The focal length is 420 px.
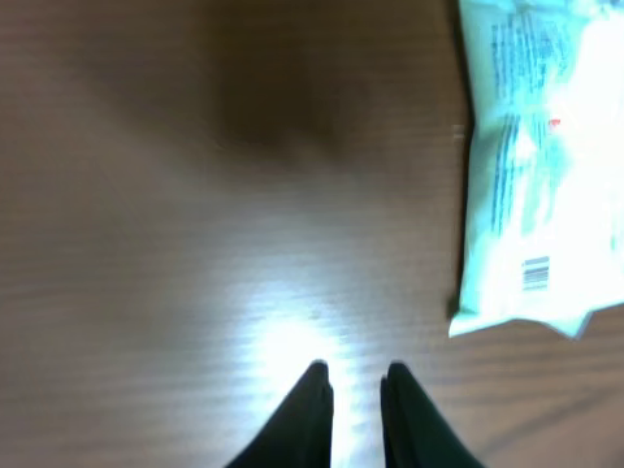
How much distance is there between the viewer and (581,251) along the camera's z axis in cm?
14.6

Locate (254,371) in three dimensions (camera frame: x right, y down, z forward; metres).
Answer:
(-0.023, 0.055, 0.172)

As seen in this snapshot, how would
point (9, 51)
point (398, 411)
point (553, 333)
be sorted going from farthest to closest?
1. point (553, 333)
2. point (9, 51)
3. point (398, 411)

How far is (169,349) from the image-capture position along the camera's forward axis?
168mm

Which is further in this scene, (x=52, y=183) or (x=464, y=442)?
(x=464, y=442)

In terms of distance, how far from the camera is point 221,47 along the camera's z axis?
0.140 meters

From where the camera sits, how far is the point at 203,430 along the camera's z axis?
17.8cm

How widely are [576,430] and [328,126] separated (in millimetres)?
186

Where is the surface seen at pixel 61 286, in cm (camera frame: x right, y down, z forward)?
(-8.9, 1.9, 15.9)

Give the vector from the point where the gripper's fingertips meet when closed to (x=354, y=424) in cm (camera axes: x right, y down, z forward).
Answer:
(1.0, 4.9, 8.7)

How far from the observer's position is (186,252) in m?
0.158

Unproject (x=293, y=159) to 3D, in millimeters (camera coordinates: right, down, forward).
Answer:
(-6, -26, 151)

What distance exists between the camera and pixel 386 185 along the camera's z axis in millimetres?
155

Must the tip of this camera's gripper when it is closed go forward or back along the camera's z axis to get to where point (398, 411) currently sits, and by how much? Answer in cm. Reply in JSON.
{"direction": "back", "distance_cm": 2.7}

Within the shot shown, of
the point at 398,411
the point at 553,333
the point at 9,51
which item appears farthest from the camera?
the point at 553,333

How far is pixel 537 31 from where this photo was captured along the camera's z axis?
0.119 meters

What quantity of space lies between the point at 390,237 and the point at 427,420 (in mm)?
102

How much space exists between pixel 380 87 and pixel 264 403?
132 millimetres

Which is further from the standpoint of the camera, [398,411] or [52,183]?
[52,183]

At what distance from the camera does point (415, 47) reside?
143 mm

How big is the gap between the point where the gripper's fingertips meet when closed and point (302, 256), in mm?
72

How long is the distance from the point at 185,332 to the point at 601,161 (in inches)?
6.38

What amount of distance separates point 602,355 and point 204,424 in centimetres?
17.9

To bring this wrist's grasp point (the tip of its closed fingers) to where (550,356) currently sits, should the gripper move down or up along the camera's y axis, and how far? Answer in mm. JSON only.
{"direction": "down", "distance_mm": 22}

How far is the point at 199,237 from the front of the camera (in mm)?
157

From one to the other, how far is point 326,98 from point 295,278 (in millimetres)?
67

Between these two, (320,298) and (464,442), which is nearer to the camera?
(320,298)
